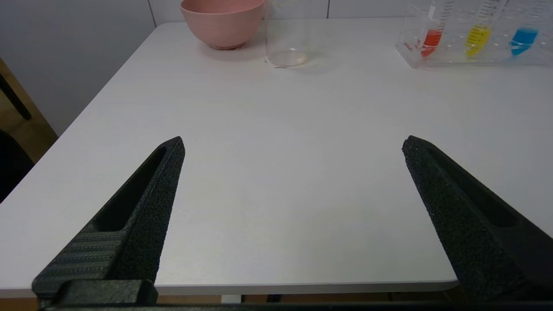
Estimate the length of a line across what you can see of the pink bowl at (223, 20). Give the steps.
Real size ≈ 12.4 cm
Edges: (188, 24), (259, 24)
Apparent size = 259 − 188 = 71 px
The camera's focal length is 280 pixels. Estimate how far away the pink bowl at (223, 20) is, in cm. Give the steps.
Depth = focal length × real size / apparent size = 280 × 12.4 / 71 = 48.9 cm
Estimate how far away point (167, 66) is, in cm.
47.1
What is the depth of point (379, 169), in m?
0.292
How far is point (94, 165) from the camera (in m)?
0.311
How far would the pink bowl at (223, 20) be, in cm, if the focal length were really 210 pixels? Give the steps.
Depth = focal length × real size / apparent size = 210 × 12.4 / 71 = 36.7 cm
